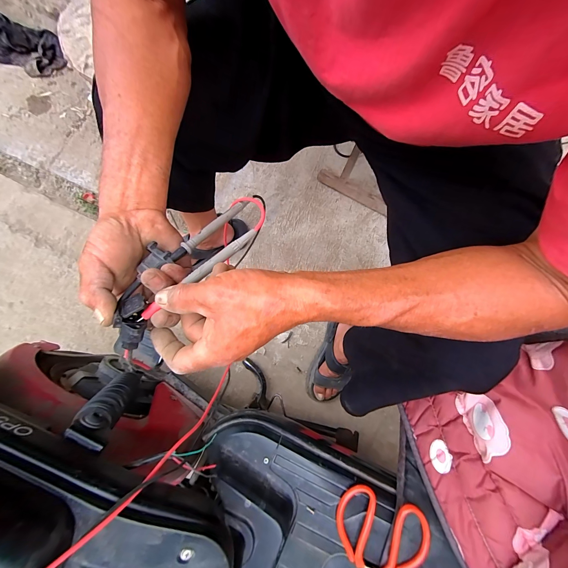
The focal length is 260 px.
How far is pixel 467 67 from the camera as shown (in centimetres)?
18.6

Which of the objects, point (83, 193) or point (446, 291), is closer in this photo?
point (446, 291)

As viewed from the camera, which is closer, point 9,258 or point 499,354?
point 499,354

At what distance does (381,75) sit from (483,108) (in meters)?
0.095

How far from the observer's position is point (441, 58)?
18.8cm

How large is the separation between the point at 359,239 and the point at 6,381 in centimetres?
79.8

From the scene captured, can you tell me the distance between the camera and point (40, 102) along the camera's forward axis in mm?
1011

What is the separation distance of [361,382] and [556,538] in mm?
291

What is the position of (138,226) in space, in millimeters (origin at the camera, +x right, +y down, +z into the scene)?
(-145, -57, 261)

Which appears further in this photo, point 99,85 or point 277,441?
point 277,441

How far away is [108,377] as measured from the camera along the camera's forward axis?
513 millimetres

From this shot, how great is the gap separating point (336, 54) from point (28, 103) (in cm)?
136.4

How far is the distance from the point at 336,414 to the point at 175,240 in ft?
2.274

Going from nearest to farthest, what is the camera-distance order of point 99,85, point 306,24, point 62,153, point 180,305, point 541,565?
point 180,305 < point 306,24 < point 99,85 < point 541,565 < point 62,153

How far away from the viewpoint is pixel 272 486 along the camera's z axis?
0.392 metres

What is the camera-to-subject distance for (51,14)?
1.056 m

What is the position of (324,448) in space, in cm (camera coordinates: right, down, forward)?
(6.9, 27.7, 43.9)

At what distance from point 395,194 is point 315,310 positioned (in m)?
0.274

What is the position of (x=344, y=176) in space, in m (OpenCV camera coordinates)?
(0.172, -0.306, 0.744)

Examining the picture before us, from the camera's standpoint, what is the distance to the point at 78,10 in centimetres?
61.1

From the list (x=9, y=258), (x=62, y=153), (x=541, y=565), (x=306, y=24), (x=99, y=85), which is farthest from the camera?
(x=62, y=153)

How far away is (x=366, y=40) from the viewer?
0.724ft

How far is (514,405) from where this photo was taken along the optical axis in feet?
1.225
